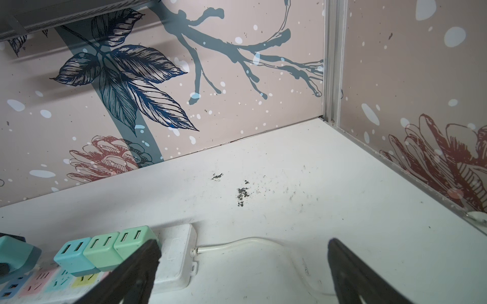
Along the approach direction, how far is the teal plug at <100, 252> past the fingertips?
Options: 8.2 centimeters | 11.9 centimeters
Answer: 8.2 centimeters
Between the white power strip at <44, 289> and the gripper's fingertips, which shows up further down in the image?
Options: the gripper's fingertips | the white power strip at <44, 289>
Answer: the white power strip at <44, 289>
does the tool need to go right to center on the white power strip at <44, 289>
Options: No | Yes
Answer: No
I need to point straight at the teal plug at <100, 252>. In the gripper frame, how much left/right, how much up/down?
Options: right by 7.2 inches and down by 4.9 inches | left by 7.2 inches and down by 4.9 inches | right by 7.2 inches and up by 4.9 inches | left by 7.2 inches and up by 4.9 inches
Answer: left by 7.2 inches and down by 4.9 inches
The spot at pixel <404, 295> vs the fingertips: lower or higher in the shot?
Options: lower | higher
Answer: lower
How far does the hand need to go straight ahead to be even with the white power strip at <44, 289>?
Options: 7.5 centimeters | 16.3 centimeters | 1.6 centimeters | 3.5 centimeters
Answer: 7.5 centimeters
